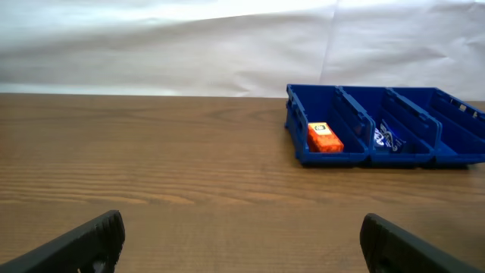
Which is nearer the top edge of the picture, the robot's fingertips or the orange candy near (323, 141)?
The orange candy near (323, 141)
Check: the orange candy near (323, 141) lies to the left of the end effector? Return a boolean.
False
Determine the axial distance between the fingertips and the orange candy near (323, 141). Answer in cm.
26.6
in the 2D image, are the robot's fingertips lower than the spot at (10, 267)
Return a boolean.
False
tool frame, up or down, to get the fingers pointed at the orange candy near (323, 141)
down
